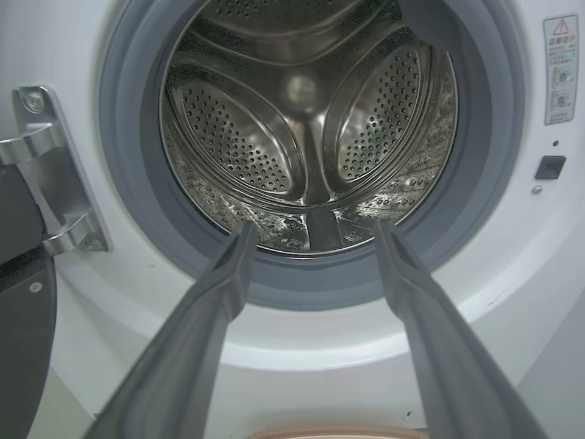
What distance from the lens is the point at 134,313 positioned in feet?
1.08

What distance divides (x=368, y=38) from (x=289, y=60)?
151 mm

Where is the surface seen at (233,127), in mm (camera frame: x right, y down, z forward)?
(-125, -195, 640)

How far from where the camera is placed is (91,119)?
0.759 feet

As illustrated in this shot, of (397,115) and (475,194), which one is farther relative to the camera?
(397,115)

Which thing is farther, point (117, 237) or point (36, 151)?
point (117, 237)

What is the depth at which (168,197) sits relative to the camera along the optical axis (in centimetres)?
29.6

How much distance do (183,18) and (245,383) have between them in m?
0.39

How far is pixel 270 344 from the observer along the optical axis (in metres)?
0.37

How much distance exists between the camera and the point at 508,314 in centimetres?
32.2

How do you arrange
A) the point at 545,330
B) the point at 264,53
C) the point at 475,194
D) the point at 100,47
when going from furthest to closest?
the point at 264,53 > the point at 545,330 > the point at 475,194 > the point at 100,47

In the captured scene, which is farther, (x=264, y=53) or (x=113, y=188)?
(x=264, y=53)

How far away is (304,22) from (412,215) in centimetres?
39.0

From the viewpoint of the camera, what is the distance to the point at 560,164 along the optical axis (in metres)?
0.24

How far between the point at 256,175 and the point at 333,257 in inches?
14.23

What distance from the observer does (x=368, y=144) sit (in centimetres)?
65.2

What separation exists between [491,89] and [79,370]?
0.51 metres

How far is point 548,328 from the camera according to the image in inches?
13.46

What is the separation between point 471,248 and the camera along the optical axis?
0.978 ft

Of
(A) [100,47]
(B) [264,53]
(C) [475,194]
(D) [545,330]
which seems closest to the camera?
(A) [100,47]

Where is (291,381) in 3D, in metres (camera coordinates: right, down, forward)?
(-0.001, 0.204, 0.382)

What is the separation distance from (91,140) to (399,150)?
22.31 inches

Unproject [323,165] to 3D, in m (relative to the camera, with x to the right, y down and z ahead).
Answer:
(0.071, -0.123, 0.677)
